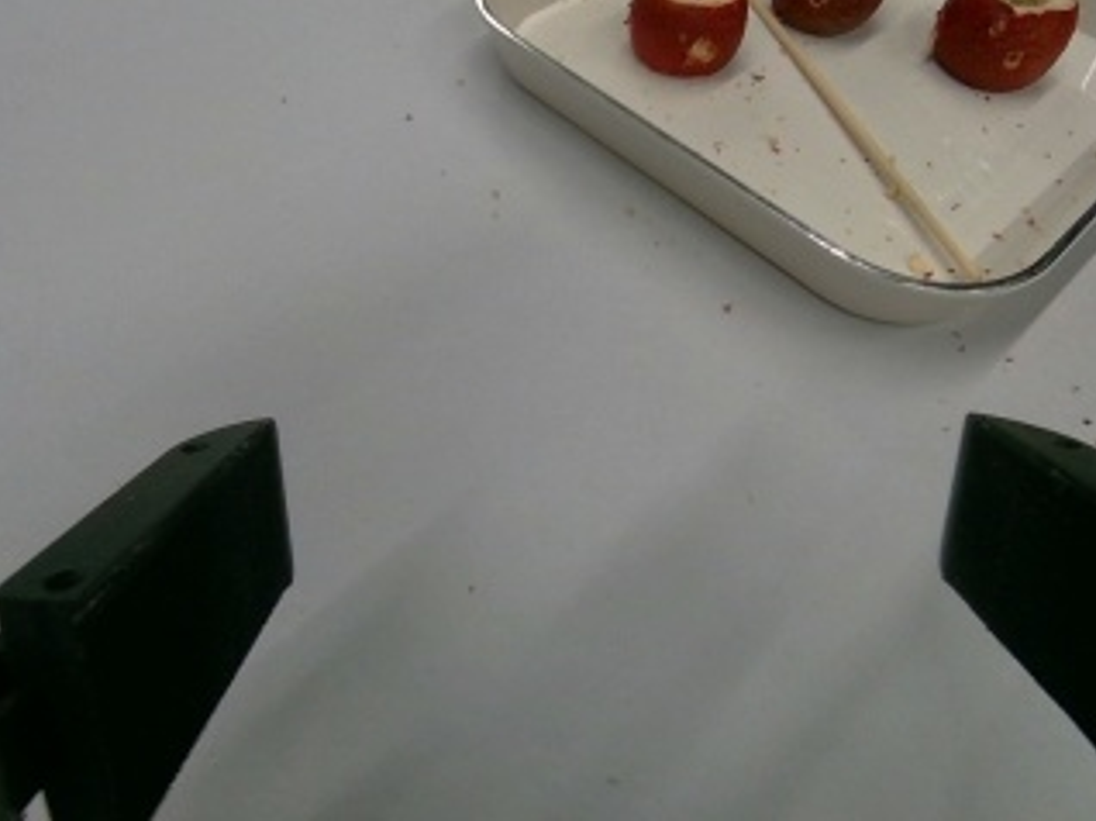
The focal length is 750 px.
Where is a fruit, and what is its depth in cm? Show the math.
Position in the image: (687, 32)
Edge pixels: (632, 36), (742, 36)
Span in pixels = 742 - 632 = 110 px
True span: about 2.7 cm
Depth = focal length * true span / span in pixels = 750 * 2.7 / 110 = 18.4 cm
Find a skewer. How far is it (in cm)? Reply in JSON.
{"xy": [873, 153], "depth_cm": 17.6}
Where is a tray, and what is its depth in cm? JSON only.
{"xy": [842, 281], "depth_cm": 14.3}
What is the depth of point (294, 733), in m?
0.110
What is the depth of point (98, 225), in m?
0.162
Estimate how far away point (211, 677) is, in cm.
7.5
